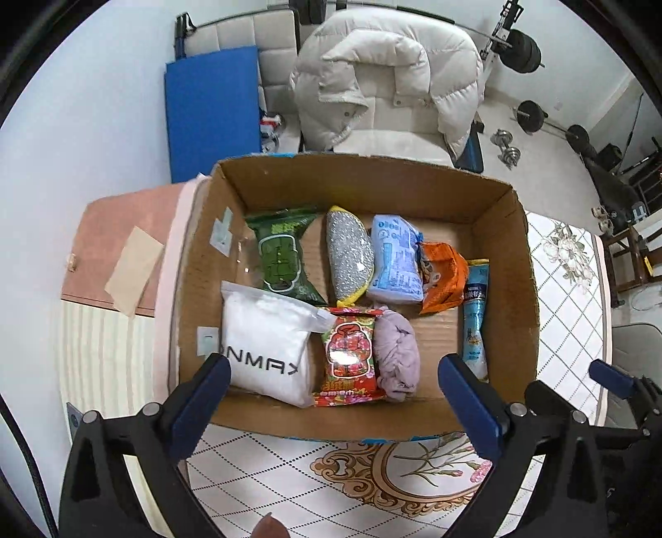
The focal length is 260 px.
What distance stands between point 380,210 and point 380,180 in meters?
0.06

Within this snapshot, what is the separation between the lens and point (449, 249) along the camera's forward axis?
10.30 inches

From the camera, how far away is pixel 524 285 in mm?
213

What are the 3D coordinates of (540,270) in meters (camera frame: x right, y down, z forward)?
(0.354, -0.016, 0.326)

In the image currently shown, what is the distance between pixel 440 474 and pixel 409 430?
0.19 m

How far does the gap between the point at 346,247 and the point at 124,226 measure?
0.40m

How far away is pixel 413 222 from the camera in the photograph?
0.33m

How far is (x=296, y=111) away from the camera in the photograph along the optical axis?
2.413 ft

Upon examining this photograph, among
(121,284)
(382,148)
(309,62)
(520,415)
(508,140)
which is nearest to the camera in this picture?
(520,415)

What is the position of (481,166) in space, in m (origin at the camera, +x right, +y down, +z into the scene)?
(0.809, -0.622, 1.112)

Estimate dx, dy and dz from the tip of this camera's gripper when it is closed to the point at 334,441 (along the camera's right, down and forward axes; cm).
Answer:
(0.1, 8.8, 3.4)

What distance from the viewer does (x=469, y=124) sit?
62.5cm

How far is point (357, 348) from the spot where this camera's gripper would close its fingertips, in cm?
13.7

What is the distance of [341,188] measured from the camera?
0.28 meters

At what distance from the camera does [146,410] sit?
6.2 centimetres

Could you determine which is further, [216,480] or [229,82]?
[229,82]

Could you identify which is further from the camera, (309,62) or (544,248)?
(309,62)

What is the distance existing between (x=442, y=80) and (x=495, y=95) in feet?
5.64

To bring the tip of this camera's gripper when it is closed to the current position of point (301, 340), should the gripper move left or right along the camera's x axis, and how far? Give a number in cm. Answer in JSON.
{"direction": "left", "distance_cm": 3.1}

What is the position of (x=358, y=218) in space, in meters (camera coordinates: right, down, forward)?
(0.032, -0.080, 0.321)

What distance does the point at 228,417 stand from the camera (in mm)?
187

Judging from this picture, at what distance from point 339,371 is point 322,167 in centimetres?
21.4

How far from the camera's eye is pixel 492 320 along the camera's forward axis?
0.876 feet

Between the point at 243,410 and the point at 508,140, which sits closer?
the point at 243,410

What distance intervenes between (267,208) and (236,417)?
25.4 cm

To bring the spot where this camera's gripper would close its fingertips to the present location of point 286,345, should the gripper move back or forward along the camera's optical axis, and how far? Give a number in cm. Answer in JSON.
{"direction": "forward", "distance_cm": 10.2}

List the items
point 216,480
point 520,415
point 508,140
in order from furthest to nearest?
point 508,140 → point 216,480 → point 520,415
